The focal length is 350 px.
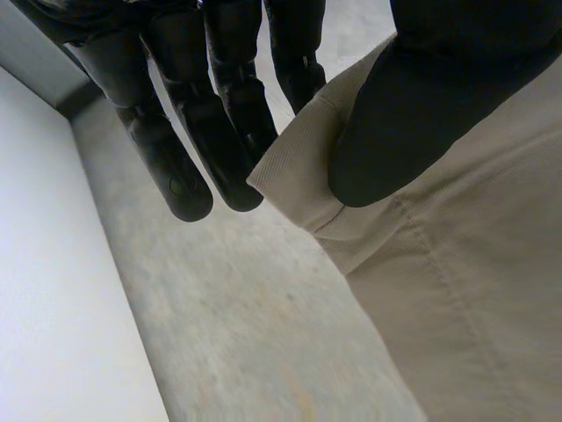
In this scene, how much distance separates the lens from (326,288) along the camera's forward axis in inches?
24.14

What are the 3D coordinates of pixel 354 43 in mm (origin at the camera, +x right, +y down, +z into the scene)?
(190, -447, 899)

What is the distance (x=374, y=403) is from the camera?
1.657ft

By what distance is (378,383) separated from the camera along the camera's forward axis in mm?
515

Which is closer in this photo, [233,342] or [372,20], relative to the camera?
[233,342]

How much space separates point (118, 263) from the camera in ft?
2.688

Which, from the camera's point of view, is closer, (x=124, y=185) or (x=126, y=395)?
(x=126, y=395)

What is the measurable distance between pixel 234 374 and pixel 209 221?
333mm

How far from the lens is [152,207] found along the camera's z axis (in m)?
0.870

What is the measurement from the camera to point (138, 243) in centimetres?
83.2

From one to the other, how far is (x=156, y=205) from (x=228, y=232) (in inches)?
9.50

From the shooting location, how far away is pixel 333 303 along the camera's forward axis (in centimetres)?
59.6

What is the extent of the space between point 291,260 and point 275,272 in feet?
0.126

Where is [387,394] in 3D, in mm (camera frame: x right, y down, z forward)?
(156, 266, 505)

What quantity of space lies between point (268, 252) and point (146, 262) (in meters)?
0.307

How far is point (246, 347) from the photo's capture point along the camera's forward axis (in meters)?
0.615

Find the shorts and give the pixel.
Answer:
[457,291]
